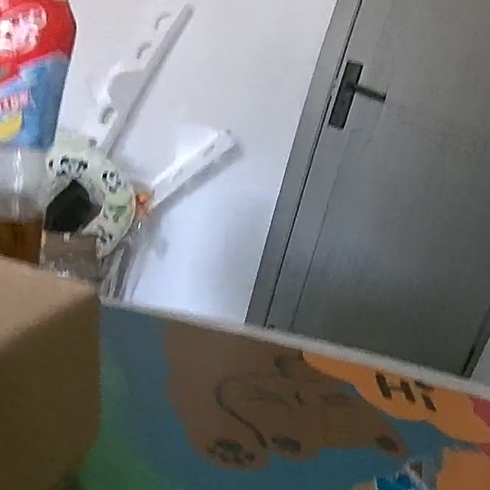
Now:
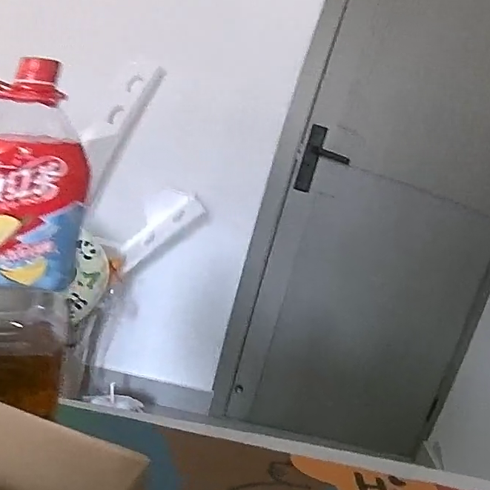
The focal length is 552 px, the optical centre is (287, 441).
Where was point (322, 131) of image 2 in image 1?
[357, 68]
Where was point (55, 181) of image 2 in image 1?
[35, 35]
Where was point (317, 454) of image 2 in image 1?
[334, 352]
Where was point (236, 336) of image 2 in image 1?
[267, 274]
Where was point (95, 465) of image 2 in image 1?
[41, 302]
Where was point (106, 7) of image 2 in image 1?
out of view
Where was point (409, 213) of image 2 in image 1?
[448, 153]
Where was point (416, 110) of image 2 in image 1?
[454, 49]
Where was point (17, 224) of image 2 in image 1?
out of view
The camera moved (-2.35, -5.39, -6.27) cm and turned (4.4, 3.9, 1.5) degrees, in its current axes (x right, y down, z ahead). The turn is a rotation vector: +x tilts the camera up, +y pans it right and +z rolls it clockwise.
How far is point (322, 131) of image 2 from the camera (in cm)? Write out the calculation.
Same point in image 1: (357, 68)
Lens distortion: too large to triangulate
Estimated depth ~ 160.5 cm
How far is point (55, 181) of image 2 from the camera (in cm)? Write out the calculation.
Same point in image 1: (35, 35)
Lens distortion: too large to triangulate
Estimated depth ~ 30.7 cm
